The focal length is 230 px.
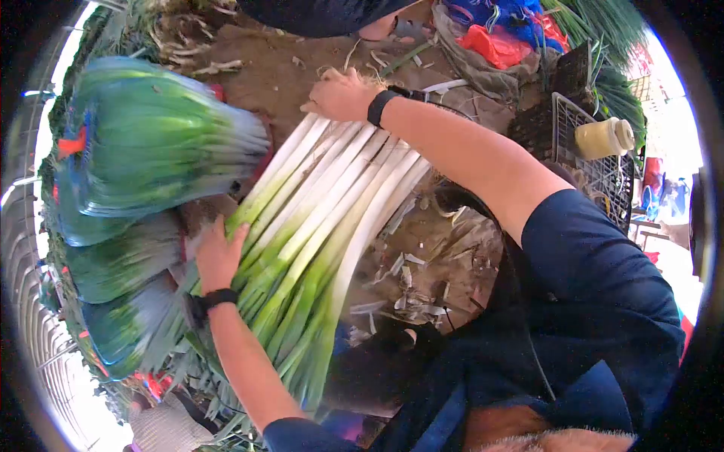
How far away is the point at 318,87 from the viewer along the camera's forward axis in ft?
1.201

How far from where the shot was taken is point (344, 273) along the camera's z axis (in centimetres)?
37.4

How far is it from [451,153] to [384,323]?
685 millimetres

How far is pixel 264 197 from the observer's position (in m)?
0.399

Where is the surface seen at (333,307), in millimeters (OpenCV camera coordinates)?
(-37, 140, 376)

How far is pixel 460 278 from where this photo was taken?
751 millimetres

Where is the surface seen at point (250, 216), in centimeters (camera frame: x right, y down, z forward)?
(-19.1, -1.6, 39.3)

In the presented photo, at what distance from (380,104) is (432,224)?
53.0 centimetres

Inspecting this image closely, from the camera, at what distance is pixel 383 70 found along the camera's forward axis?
67.8 cm

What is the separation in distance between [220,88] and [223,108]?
1.305ft

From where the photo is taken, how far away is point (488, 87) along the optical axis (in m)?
0.602

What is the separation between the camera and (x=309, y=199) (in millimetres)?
404

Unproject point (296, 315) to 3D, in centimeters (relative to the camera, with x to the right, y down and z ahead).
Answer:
(-10.3, 15.8, 37.6)

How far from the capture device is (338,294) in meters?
0.376

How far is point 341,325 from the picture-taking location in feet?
2.662
